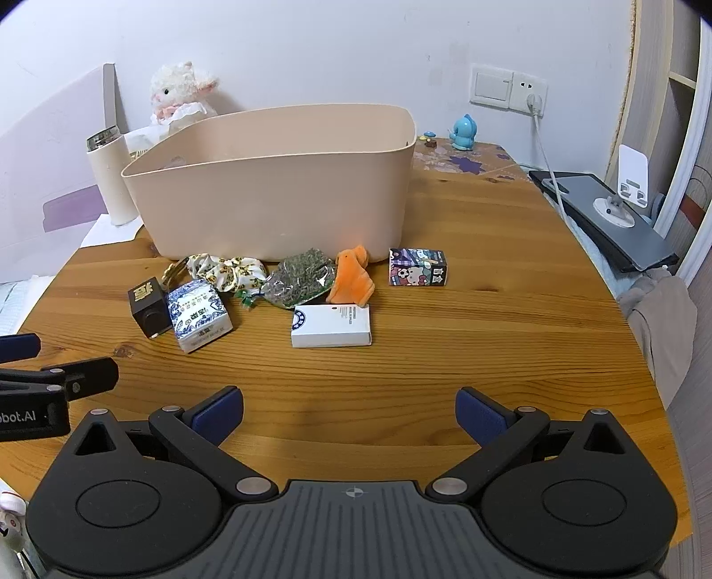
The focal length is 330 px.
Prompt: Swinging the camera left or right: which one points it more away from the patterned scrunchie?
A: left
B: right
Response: B

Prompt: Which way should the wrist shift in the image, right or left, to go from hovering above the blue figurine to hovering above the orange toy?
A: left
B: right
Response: A

